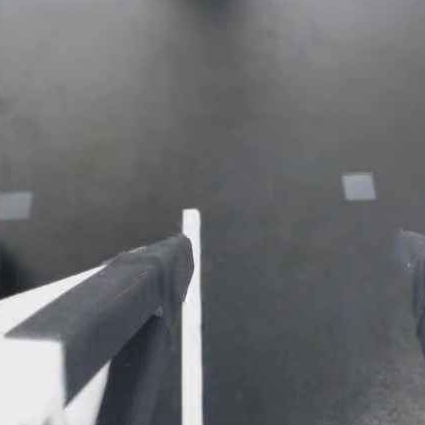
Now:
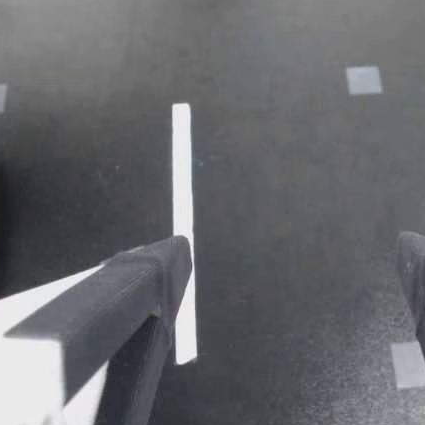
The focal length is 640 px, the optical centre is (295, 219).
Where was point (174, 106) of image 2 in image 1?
[185, 211]
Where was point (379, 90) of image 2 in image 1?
[373, 195]
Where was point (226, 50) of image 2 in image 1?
[232, 159]
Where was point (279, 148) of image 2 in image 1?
[281, 250]
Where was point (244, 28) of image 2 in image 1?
[249, 139]
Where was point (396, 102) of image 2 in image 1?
[389, 206]
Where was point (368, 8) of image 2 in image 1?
[362, 120]
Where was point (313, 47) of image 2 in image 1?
[312, 156]
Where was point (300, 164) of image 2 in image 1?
[300, 265]
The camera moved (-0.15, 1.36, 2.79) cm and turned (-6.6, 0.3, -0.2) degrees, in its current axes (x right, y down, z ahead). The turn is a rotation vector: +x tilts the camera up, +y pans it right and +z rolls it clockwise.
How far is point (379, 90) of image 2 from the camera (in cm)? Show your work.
Same point in image 1: (373, 195)
Lens distortion: small
With the camera's turn undone = (373, 195) rotated by (6.6, -0.3, 0.2) degrees = (371, 121)
Disparity in y = 121 - 90 = 31 px
Pixels from centre = 121 - 219 = -98 px
Depth = (focal length * move down - pixels from centre * move ahead) / disparity = (640 * 1.36 - (-98) * 2.79) / 31 = (870.4 - (-273.42)) / 31 = 1143.82 / 31 = 36.9 cm
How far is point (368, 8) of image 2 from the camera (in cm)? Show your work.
Same point in image 1: (362, 120)
Lens distortion: small
With the camera's turn undone = (362, 120) rotated by (6.6, -0.3, 0.2) degrees = (361, 43)
Disparity in y = 43 - 8 = 35 px
Pixels from centre = 43 - 219 = -176 px
Depth = (focal length * move down - pixels from centre * move ahead) / disparity = (640 * 1.36 - (-176) * 2.79) / 35 = (870.4 - (-491.04)) / 35 = 1361.44 / 35 = 38.9 cm
